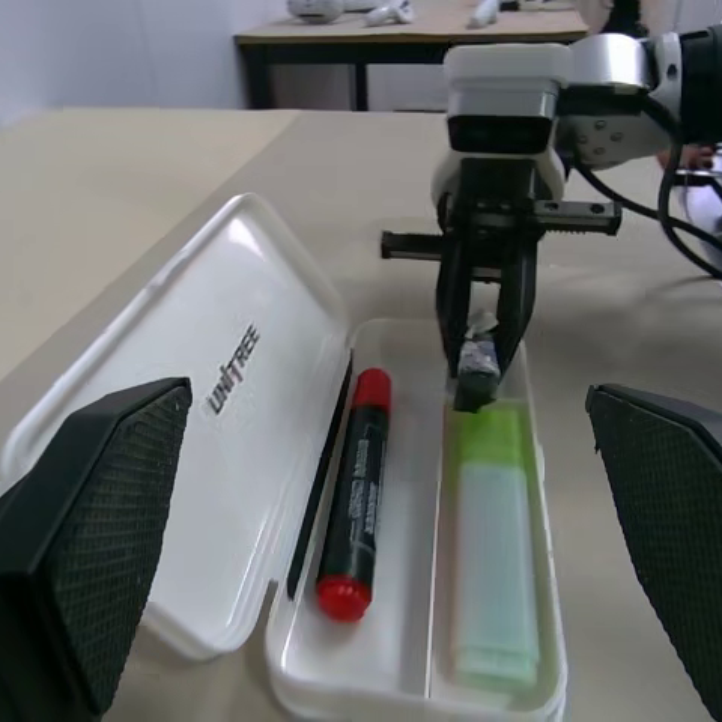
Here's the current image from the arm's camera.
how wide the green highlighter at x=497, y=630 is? Roughly 2.4 cm.
